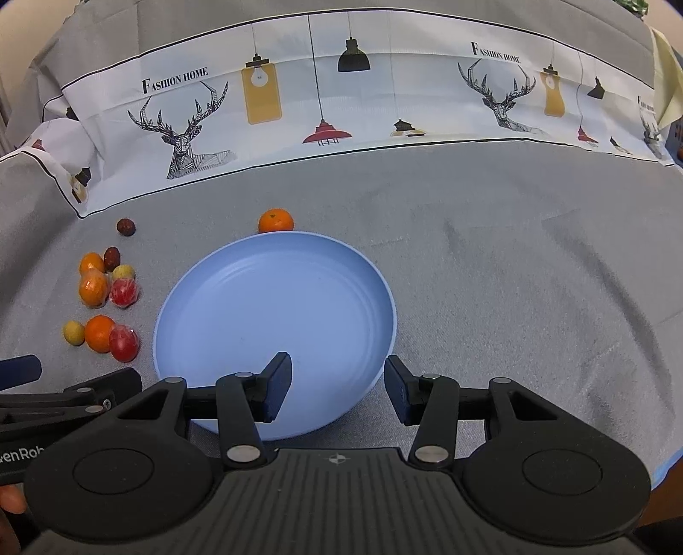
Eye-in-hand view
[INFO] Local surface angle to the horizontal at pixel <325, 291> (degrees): 4°
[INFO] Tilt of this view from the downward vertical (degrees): 41°
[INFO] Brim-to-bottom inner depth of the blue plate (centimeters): 2.1 centimeters
